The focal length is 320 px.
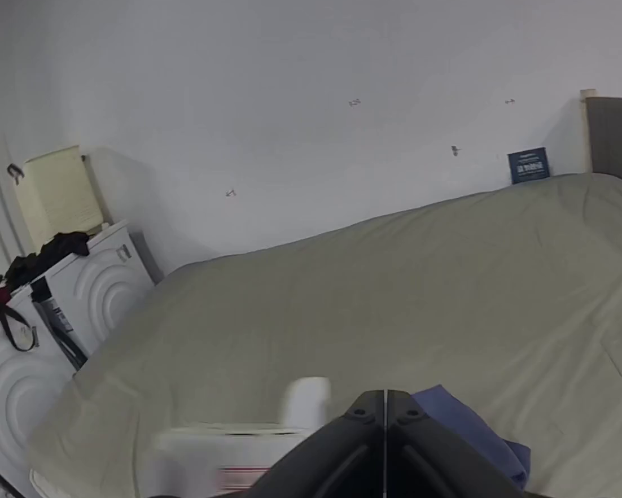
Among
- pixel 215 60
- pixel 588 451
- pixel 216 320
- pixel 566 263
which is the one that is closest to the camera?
pixel 588 451

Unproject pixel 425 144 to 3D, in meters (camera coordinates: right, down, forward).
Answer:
(0.437, -0.416, 1.161)

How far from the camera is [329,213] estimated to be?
4.456 ft

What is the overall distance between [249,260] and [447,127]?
94.6 cm

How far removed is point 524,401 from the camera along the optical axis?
1.098ft

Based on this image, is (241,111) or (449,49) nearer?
(449,49)

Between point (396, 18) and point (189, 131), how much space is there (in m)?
0.986

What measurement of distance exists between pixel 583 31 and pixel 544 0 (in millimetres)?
218

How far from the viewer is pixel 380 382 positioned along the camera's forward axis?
487mm

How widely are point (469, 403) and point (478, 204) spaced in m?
0.807

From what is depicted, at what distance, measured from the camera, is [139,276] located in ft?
4.955

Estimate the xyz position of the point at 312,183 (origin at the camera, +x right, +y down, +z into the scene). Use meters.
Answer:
(0.001, -0.270, 1.327)

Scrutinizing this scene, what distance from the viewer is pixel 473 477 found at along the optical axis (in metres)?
0.051

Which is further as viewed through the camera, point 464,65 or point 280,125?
point 280,125

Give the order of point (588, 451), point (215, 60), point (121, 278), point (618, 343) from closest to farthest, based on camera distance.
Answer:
point (588, 451)
point (618, 343)
point (215, 60)
point (121, 278)

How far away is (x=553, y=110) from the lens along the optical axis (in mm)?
962

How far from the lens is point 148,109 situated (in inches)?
53.45

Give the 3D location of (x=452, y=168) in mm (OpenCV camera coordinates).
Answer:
(555, -330, 1171)

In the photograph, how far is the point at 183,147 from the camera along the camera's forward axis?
1.396 meters

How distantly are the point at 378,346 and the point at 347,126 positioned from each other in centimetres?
91.9

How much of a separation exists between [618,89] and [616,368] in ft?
4.443

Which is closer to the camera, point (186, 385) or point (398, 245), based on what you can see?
point (186, 385)

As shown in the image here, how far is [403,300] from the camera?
0.665 meters
